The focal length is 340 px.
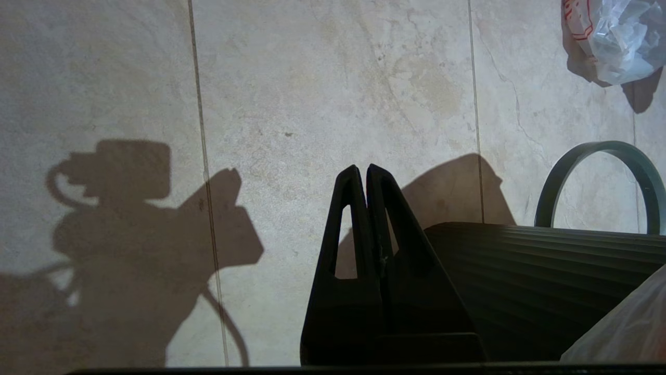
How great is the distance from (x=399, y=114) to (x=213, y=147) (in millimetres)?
188

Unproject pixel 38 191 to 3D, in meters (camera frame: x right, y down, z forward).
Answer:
(-0.218, -0.001, 0.248)

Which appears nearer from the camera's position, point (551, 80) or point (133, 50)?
point (133, 50)

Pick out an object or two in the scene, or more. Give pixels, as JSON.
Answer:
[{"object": "black ribbed wall", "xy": [546, 280]}, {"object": "new bag", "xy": [624, 333]}]

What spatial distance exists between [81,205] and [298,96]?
0.649ft

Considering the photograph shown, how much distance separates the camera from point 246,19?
29.8cm

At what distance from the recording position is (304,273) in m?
0.321

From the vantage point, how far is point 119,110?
10.43 inches

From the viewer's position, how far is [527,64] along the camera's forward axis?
16.27 inches

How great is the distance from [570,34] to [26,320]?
25.30 inches

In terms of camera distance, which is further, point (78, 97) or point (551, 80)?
point (551, 80)

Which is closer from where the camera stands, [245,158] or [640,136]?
[245,158]

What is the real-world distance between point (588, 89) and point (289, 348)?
499mm

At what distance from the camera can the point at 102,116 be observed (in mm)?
261

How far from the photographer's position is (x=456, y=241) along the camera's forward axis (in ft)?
0.963

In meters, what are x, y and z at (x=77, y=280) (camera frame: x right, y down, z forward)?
(-0.197, 0.067, 0.258)

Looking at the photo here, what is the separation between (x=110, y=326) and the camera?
266mm

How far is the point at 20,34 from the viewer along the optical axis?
0.795 feet
